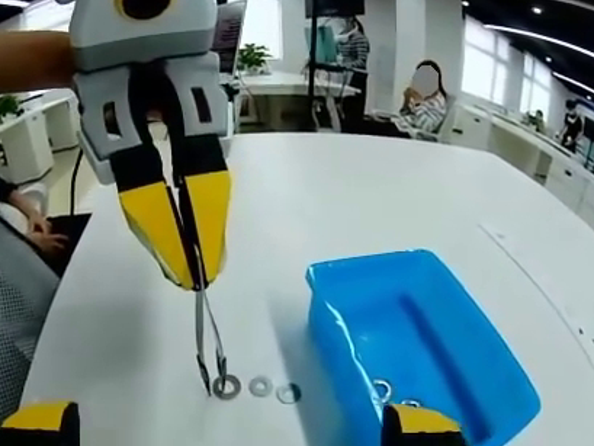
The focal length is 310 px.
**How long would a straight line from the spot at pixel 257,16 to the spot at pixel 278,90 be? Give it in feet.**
7.7 ft

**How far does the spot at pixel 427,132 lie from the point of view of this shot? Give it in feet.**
6.5 ft

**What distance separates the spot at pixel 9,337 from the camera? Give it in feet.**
0.5 ft

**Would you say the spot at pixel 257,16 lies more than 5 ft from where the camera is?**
yes

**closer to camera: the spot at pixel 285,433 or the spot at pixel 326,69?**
the spot at pixel 285,433

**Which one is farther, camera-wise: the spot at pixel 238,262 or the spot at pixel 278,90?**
the spot at pixel 278,90

